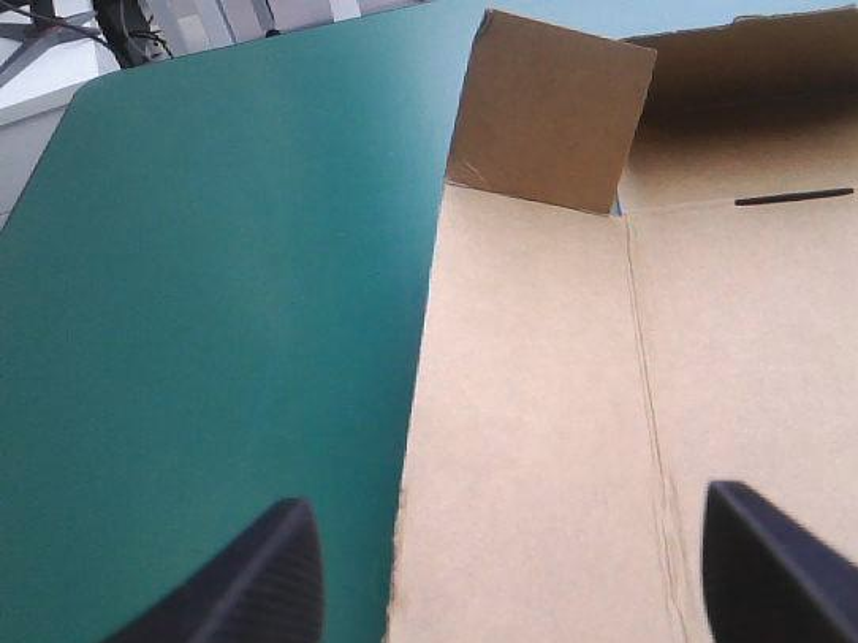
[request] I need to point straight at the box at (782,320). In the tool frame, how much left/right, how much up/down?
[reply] The gripper should go 13.0 cm to the right and 4.7 cm down.
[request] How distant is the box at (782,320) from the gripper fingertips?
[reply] The box at (782,320) is 27.6 cm away.
